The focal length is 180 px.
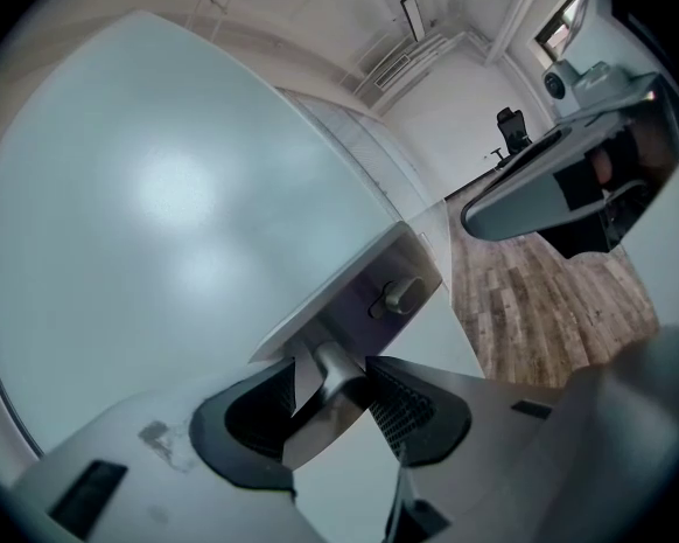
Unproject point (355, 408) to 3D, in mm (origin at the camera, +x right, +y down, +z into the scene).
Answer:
(9, 72, 79)

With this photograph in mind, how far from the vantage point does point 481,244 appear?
5.952ft

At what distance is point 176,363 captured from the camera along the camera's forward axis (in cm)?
28.6

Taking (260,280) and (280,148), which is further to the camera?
(280,148)

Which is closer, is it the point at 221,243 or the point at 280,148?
the point at 221,243

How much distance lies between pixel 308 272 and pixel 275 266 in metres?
0.12

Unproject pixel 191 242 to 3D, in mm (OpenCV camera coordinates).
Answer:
(-417, -84, 404)

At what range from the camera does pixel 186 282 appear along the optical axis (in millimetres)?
365

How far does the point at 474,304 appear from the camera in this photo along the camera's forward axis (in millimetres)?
1255

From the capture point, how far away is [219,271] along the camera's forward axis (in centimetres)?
43.2

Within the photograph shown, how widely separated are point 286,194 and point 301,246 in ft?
0.82

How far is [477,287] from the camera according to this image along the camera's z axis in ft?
4.45

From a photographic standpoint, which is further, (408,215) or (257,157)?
(408,215)

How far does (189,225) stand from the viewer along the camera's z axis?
16.18 inches

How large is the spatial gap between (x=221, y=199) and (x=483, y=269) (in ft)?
6.78

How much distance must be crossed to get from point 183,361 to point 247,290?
250mm

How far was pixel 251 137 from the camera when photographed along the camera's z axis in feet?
2.21
